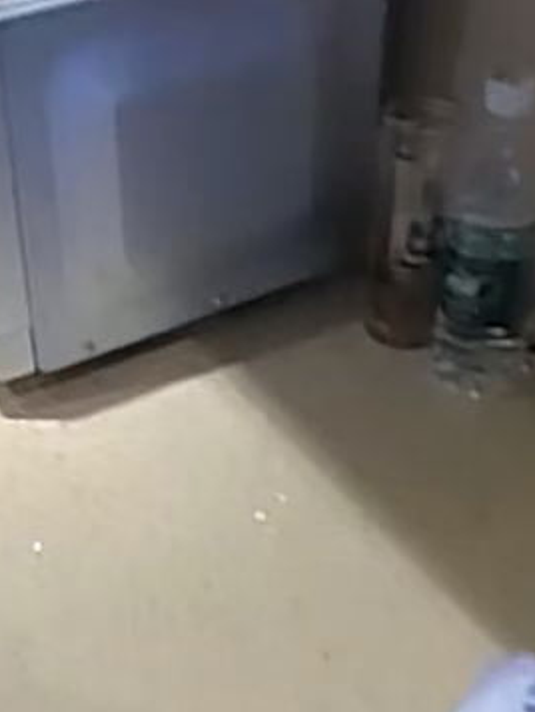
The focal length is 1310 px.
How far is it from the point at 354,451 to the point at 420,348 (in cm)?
12.6

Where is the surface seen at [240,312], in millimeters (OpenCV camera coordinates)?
(-21, -32, 986)

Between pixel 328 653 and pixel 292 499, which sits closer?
pixel 328 653

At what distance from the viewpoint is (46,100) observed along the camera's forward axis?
2.645ft

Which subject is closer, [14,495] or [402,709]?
[402,709]

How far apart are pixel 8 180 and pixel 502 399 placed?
15.00 inches

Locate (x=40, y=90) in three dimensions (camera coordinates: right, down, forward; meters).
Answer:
(-0.138, -0.161, 0.801)

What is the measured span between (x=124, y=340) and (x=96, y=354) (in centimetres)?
2.3

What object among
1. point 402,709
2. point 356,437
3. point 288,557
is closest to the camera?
point 402,709

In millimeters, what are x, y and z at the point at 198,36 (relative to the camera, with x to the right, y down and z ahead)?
(-44, -201, 842)

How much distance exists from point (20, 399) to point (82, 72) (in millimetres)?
263

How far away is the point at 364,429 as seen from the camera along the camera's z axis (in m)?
0.92

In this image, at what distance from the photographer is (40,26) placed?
786 millimetres

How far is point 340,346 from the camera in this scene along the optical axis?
3.224 ft

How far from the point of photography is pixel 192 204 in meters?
0.91

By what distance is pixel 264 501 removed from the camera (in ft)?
2.77

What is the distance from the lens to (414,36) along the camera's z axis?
3.321 feet

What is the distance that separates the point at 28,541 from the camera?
2.653 ft

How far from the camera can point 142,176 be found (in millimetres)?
877

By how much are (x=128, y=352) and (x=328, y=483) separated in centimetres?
20.0

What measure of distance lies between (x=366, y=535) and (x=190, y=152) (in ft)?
0.93

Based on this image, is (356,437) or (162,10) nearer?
(162,10)

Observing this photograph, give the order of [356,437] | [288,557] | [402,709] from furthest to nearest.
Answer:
[356,437] > [288,557] > [402,709]
